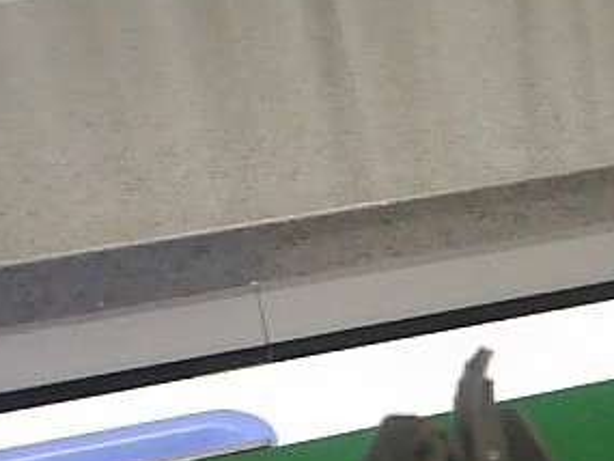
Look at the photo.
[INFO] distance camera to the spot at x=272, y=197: 63.6 centimetres
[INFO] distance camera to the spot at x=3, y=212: 66.8 centimetres
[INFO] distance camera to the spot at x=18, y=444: 61.3 centimetres
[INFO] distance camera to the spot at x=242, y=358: 65.4 centimetres
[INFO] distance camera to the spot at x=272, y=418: 59.8 centimetres
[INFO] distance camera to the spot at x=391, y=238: 61.5 centimetres
